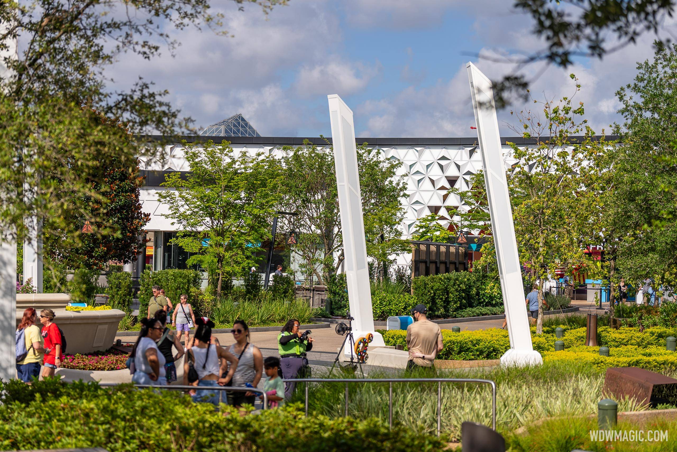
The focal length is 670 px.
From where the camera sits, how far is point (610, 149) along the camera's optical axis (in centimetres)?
2328

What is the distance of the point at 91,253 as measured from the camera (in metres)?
28.4

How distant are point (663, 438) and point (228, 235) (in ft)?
67.0

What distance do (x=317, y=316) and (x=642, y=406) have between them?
18.6m

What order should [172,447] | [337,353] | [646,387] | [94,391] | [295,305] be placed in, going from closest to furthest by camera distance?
[172,447]
[94,391]
[646,387]
[337,353]
[295,305]

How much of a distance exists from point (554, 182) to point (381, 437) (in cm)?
1477

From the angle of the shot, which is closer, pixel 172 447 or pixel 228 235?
pixel 172 447

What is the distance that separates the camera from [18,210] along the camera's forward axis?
5859 mm

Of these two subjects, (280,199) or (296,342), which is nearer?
(296,342)

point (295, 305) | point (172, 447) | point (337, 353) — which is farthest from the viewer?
point (295, 305)

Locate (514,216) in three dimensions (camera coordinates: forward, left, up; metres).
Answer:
(18.56, -4.88, 0.27)

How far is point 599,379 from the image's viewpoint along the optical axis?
10266 mm

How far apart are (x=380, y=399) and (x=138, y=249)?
86.6 ft

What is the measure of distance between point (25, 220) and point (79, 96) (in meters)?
1.70

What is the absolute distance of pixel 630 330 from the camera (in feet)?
61.3

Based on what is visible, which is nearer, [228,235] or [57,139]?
[57,139]

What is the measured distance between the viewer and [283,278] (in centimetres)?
2695

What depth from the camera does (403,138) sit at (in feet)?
153

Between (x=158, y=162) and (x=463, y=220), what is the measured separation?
33676mm

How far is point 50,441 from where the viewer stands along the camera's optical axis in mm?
6188

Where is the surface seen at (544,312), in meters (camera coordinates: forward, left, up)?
(31.28, -9.62, -4.04)

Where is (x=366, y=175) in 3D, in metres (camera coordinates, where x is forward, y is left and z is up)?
(33.72, -1.42, 2.52)

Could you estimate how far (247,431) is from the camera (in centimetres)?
568
